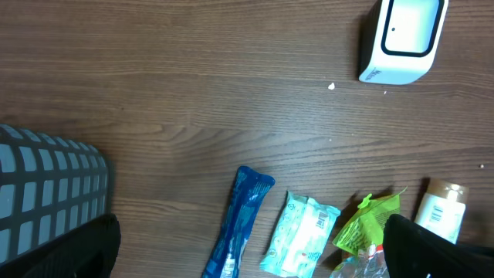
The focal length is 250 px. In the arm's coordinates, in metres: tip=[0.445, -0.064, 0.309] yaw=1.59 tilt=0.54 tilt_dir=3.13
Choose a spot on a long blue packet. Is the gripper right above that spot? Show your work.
Long blue packet: at (255, 184)
Where the gripper would land: (244, 178)
Offset right in the image ≈ 0.016 m
Offset up in the image ≈ -0.007 m
Image right, in the arm's axes = (cos(yaw), sin(yaw)) = (cos(1.59), sin(1.59)) = (-0.019, 1.000)
Image up, in the arm's axes = (-sin(yaw), cos(yaw)) = (-1.000, -0.019)
Move = offset right · image right + offset up · image up = 0.016 · (-0.019, 1.000) + (-0.007) · (-1.000, -0.019) = (0.007, 0.016) m
New position = tip + move = (0.445, -0.064) + (0.007, 0.016) = (0.452, -0.048) m
Distance to move = √(0.007² + 0.016²) = 0.017 m
Lined up (within 0.02 m)? 0.017 < 0.02, so yes
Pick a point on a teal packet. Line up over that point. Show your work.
Teal packet: at (307, 218)
Where the gripper would land: (244, 178)
Offset right in the image ≈ 0.095 m
Offset up in the image ≈ -0.059 m
Image right, in the arm's axes = (cos(yaw), sin(yaw)) = (cos(1.59), sin(1.59)) = (-0.019, 1.000)
Image up, in the arm's axes = (-sin(yaw), cos(yaw)) = (-1.000, -0.019)
Move = offset right · image right + offset up · image up = 0.095 · (-0.019, 1.000) + (-0.059) · (-1.000, -0.019) = (0.057, 0.096) m
New position = tip + move = (0.445, -0.064) + (0.057, 0.096) = (0.502, 0.032) m
Distance to move = √(0.057² + 0.096²) = 0.112 m
Already lined up (within 0.02 m)? 0.112 ≥ 0.02, so no
